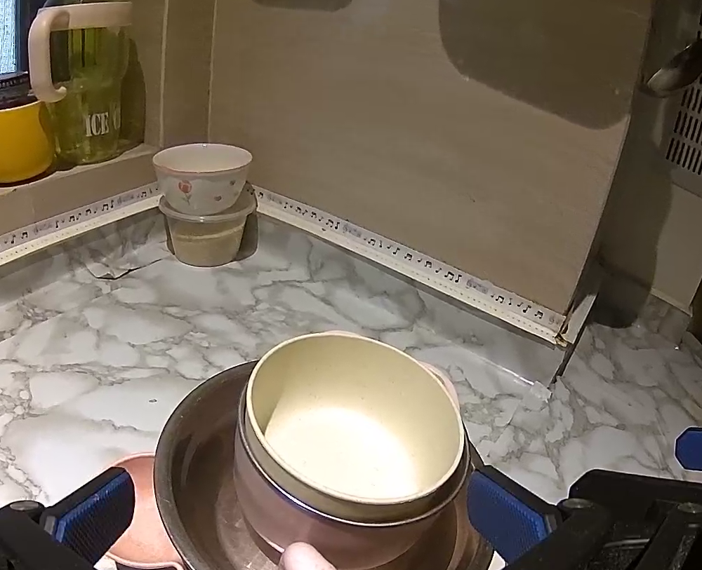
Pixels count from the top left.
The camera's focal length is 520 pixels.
Prompt: Need depth of pixel (x=169, y=365) from the camera. (Unit: m)
Response: 0.444 meters.

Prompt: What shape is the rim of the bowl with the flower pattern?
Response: Its rim is round.

Prompt: Could you figure out which of the steel bowl at (x=196, y=476) and the marble counter at (x=140, y=336) is farther away?
Response: The marble counter.

Prompt: The cream bowl at (x=354, y=423) is how far from the camera (m)?
Response: 0.304 meters.

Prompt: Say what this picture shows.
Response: A gripper is working over a marble-patterned kitchen counter with several bowls and containers on it.

Prompt: depth from camera for the plastic tub at (x=206, y=240)
(Unit: m)
Response: 0.589 meters.

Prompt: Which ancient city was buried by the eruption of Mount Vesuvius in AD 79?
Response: Pompeii was buried by that eruption.

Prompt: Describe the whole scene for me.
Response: This is a kitchen corner with a grey and white marble-patterned counter and beige walls edged with a strip of music notes. Nested bowls sit in front between the blue-tipped jaws of a gripper, and a flowered bowl rests on a small tub in the corner. A green pitcher and a yellow container stand on a ledge at the left.

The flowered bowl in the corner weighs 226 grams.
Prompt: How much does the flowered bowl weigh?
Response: The flowered bowl weighs 226 grams.

